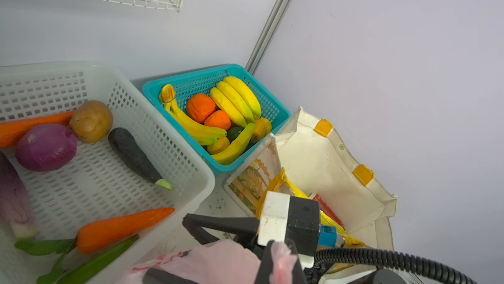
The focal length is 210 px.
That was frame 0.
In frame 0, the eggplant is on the left.
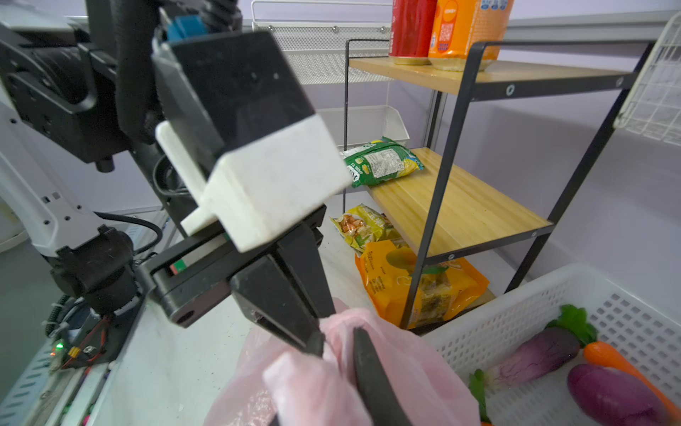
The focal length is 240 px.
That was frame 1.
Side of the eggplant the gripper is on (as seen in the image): left
